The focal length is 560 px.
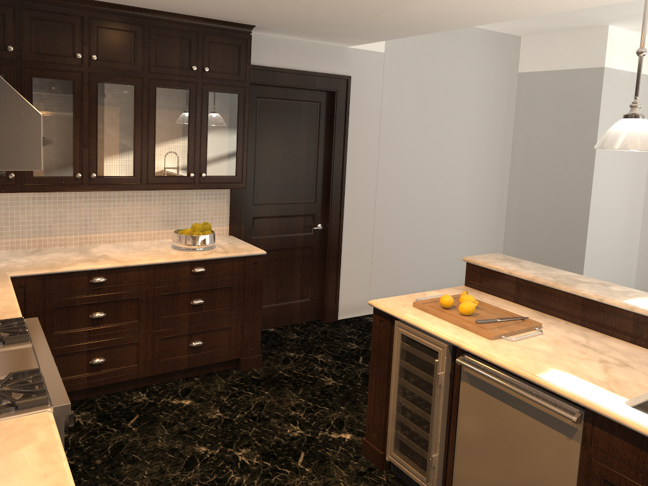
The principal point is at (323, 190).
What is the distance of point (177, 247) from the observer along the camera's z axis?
4.14 meters

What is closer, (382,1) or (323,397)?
(382,1)

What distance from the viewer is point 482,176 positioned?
20.7 feet

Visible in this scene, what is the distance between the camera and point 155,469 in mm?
2959

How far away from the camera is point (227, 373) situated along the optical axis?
13.6 ft

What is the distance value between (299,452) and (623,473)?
1.78 metres

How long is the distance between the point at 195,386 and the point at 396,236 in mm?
2601

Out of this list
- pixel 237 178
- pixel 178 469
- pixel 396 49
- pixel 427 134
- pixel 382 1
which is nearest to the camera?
pixel 178 469

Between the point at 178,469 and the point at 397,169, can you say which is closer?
the point at 178,469

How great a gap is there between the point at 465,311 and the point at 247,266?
6.01 feet

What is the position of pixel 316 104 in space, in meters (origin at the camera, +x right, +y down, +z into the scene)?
(-0.07, -0.78, 5.12)

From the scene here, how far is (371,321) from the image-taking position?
5423 mm

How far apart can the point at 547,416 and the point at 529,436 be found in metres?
0.14

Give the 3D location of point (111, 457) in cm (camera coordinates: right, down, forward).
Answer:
(-116, 146, 304)

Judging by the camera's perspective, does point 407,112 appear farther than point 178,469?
Yes

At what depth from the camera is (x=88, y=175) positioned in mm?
3747

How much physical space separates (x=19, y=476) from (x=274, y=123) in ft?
12.2

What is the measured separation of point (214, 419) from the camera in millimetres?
3494

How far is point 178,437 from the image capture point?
10.7ft

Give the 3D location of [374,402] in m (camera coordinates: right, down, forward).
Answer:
(0.28, 1.18, 3.11)

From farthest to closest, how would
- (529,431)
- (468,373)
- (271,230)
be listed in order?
(271,230) → (468,373) → (529,431)

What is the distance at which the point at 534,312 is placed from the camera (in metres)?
3.02

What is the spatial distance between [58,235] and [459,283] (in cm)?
421
